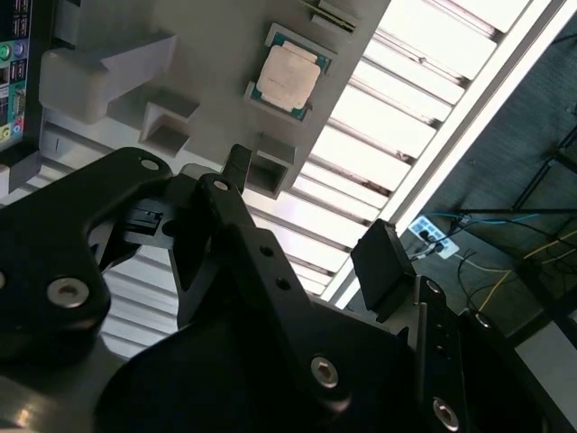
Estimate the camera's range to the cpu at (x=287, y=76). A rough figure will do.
roughly 29 centimetres
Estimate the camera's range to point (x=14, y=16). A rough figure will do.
roughly 26 centimetres
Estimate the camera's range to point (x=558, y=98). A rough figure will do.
roughly 110 centimetres
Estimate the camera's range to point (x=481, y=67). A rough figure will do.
roughly 30 centimetres
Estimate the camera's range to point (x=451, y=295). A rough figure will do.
roughly 154 centimetres
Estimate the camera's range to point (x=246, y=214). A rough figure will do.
roughly 10 centimetres
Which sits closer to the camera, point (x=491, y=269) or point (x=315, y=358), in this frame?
point (x=315, y=358)
